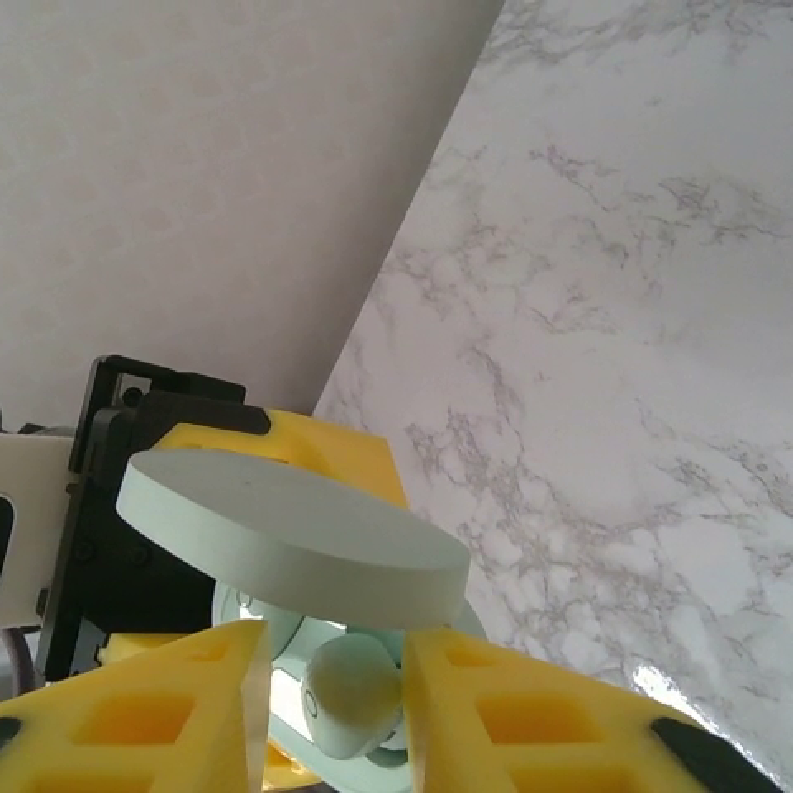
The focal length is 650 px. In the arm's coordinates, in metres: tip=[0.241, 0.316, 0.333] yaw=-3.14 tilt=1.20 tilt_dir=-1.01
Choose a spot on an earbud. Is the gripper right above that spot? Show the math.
Earbud: at (351, 686)
Where the gripper would land: (356, 650)
Offset right in the image ~ -0.002 m
Offset up in the image ~ -0.005 m
Image right, in the arm's axes = (cos(yaw), sin(yaw)) = (cos(-3.14), sin(-3.14)) = (-1.000, -0.002)
Image up, in the arm's axes = (-sin(yaw), cos(yaw)) = (0.002, -1.000)
Move = offset right * image right + offset up * image up = -0.002 * (-1.000, -0.002) + (-0.005) * (0.002, -1.000) = (0.002, 0.005) m
Goal = tip + move = (0.241, 0.316) + (0.002, 0.005) = (0.243, 0.321) m
Length of the move = sqrt(0.002**2 + 0.005**2) = 0.005 m
Lined up (within 0.02 m)? 0.005 < 0.02, so yes
